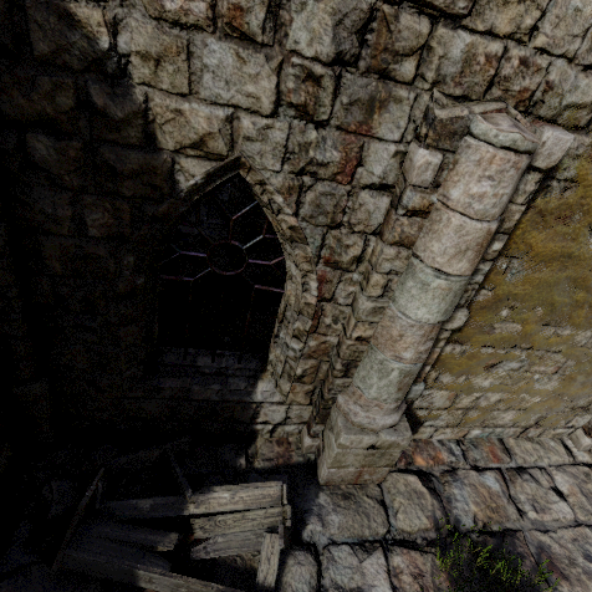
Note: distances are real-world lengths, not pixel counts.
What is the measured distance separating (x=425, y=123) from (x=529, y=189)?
1.26 metres

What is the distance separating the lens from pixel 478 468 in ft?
21.4

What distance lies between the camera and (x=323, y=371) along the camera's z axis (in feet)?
17.5

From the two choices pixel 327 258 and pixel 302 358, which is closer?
pixel 327 258

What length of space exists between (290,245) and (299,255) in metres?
0.14

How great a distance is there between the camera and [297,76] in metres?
3.06

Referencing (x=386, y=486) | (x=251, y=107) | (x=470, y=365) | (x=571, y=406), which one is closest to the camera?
(x=251, y=107)

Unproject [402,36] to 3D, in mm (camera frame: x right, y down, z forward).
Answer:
(821, -1991, 2944)

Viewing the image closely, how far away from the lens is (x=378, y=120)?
3325mm

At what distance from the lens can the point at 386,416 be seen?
16.9 ft

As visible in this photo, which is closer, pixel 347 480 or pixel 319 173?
pixel 319 173

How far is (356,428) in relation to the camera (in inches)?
202

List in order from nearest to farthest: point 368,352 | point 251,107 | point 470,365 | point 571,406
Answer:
point 251,107 → point 368,352 → point 470,365 → point 571,406

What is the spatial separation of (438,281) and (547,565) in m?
4.75

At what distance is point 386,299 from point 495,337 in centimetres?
202

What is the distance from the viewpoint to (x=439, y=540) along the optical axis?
18.0ft

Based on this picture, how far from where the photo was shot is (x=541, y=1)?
113 inches

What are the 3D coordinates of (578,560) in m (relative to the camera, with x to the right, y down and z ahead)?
(4.09, 3.80, 5.66)

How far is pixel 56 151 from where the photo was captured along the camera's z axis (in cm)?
327

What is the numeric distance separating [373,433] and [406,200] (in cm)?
304

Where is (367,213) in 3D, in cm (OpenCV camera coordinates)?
(72, -83, 389)

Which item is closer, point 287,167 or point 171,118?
point 171,118

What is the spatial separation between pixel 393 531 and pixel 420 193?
4558mm
